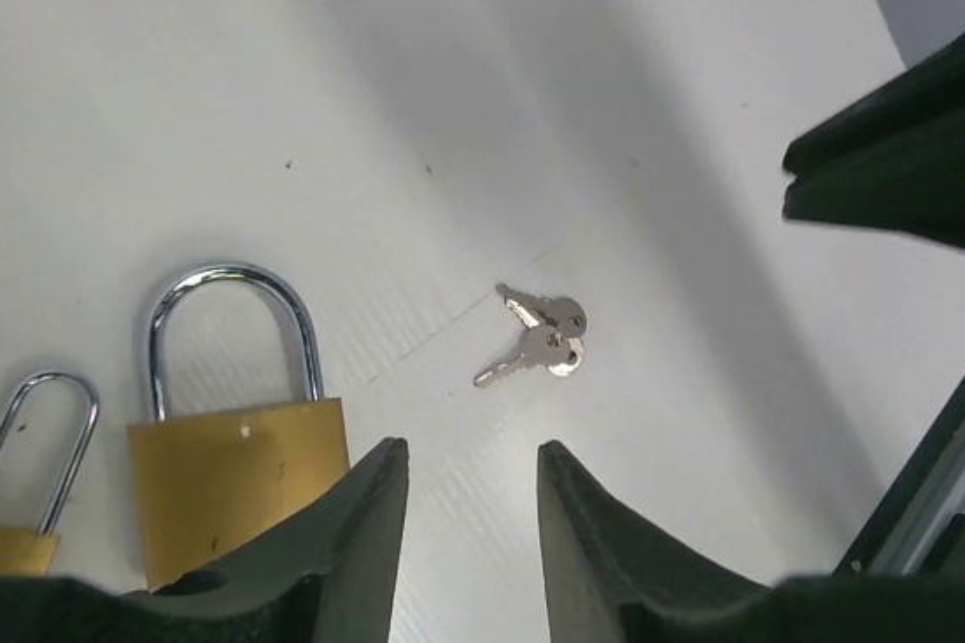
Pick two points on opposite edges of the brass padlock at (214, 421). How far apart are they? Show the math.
True span ≈ 6.4 cm
Edges: (128, 433), (340, 405)
Span in pixels = √((340 - 128)² + (433 - 405)²) = 214 px
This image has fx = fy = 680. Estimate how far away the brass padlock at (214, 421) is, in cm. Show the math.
Distance from the camera = focal length × true span / span in pixels = 680 × 6.4 / 214 = 20.3 cm
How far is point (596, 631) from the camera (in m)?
0.076
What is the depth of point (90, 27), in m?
0.217
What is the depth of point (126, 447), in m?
0.212
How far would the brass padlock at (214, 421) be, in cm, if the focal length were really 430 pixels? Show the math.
Distance from the camera = focal length × true span / span in pixels = 430 × 6.4 / 214 = 12.9 cm
